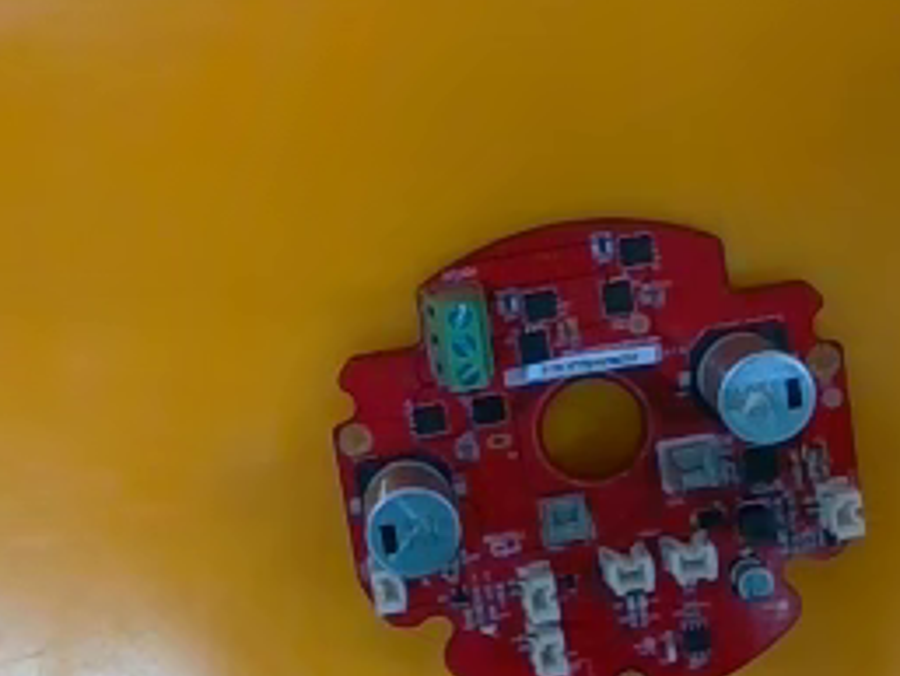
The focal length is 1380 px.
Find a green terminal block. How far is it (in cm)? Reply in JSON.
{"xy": [457, 327], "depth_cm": 23.8}
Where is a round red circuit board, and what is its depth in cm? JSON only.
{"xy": [450, 474], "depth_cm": 24.6}
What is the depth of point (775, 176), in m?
0.240
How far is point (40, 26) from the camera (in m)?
0.231
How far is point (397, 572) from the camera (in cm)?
23.3
